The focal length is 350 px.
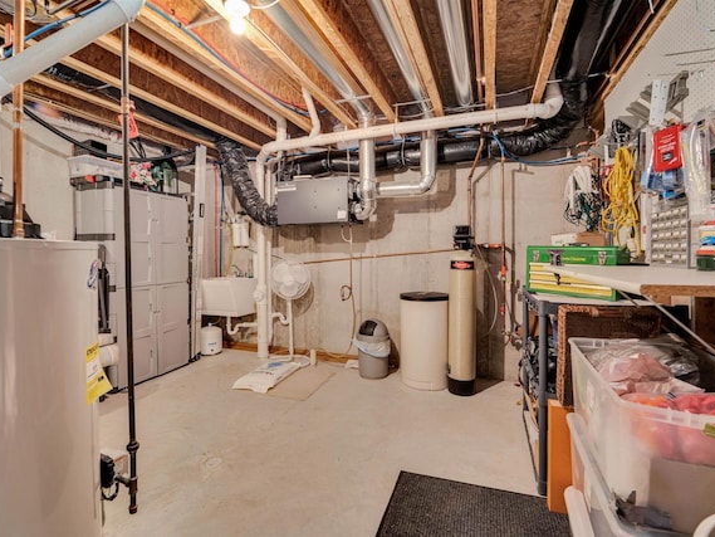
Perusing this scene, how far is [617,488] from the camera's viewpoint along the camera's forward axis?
85 cm

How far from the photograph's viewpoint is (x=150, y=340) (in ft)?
11.0

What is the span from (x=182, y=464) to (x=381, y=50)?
2.95 metres

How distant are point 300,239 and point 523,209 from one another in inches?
92.0

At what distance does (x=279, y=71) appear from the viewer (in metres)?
2.74

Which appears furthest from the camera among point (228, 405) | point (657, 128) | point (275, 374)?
point (275, 374)

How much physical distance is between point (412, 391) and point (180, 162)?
358 centimetres

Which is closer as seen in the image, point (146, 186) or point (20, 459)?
point (20, 459)

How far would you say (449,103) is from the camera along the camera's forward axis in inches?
131

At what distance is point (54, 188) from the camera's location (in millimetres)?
3066

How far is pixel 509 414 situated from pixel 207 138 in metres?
3.65

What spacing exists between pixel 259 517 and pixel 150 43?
9.17 feet

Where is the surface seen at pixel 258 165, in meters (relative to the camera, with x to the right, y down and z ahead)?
(-1.08, -1.12, 3.81)

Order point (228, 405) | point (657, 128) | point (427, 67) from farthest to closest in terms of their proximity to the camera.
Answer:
point (228, 405), point (427, 67), point (657, 128)

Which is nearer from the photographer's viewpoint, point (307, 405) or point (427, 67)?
point (427, 67)

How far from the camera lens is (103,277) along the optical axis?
278 centimetres

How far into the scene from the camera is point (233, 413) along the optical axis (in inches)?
105

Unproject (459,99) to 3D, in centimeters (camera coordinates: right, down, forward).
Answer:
(84, -140, 296)

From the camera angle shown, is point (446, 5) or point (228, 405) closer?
point (446, 5)

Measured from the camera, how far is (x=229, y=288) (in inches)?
152

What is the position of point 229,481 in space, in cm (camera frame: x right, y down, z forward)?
(-69, 114, 187)

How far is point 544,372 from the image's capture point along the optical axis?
1746 millimetres

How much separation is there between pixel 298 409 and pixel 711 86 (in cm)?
286
